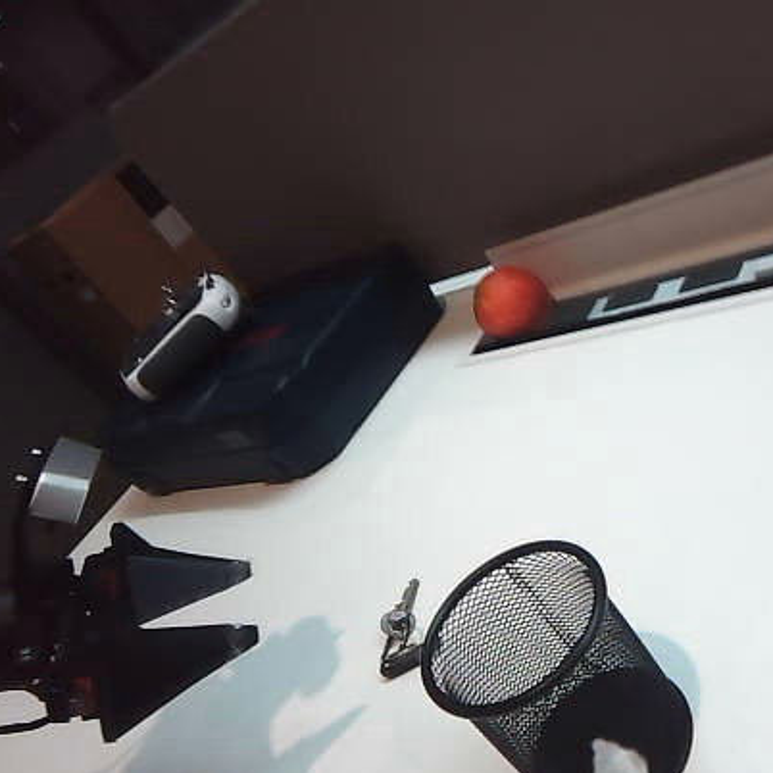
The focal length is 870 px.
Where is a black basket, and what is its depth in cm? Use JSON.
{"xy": [533, 658], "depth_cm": 41.9}
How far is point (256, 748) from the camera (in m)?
0.57
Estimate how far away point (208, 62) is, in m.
0.86
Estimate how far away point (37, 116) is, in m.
3.11
